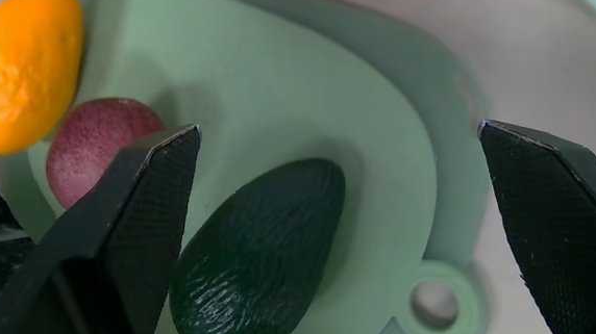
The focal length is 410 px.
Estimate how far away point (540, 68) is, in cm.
17.2
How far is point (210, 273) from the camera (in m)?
0.150
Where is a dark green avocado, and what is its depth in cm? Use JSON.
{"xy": [247, 276], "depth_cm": 14.8}
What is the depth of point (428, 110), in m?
0.180
